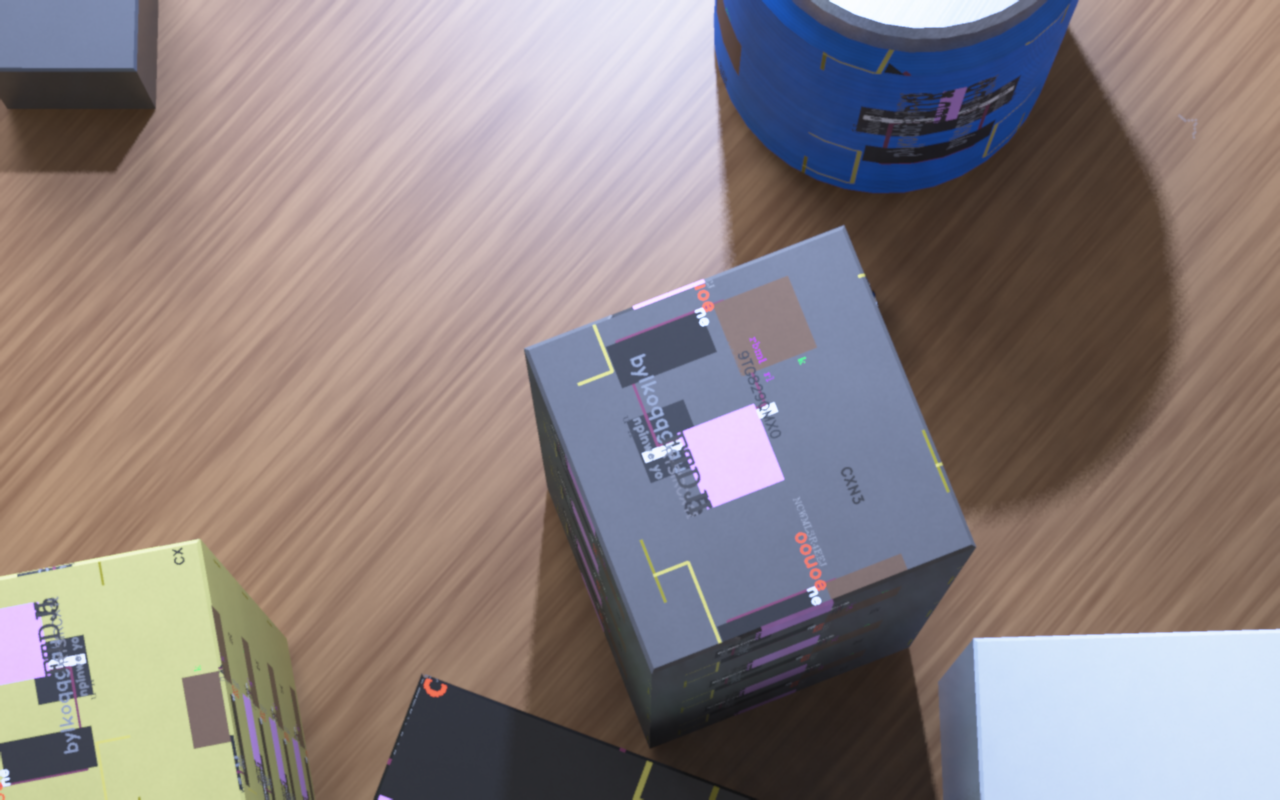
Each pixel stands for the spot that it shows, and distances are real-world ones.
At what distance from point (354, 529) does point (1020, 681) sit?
0.191 metres

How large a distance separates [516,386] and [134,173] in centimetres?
11.2

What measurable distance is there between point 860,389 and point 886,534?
0.097ft

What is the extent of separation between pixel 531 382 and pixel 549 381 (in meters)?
0.029

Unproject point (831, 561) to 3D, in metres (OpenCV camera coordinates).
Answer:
(0.038, 0.032, 0.731)

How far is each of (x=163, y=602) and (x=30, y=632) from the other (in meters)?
0.027

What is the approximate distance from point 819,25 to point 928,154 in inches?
3.40

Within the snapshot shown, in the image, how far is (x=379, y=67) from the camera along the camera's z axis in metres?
0.942

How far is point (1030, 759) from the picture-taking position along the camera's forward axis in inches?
31.96

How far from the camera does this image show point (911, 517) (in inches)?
28.85

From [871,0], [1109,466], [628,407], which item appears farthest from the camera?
[1109,466]

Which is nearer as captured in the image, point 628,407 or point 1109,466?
point 628,407

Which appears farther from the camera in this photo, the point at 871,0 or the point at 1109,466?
the point at 1109,466

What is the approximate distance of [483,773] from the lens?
32.85 inches

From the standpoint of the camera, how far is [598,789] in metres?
0.834

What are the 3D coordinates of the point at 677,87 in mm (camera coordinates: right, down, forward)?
(10, -80, 941)

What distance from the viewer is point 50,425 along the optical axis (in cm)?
92.6

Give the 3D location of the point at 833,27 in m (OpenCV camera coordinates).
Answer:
(0.043, -0.082, 0.810)

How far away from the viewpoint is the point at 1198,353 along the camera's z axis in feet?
3.049

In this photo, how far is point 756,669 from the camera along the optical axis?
0.809 meters

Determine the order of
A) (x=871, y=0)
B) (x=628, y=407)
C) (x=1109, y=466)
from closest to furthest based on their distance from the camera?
(x=628, y=407) → (x=871, y=0) → (x=1109, y=466)

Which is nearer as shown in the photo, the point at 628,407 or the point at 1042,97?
the point at 628,407

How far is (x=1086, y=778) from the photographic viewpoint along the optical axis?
2.661 ft
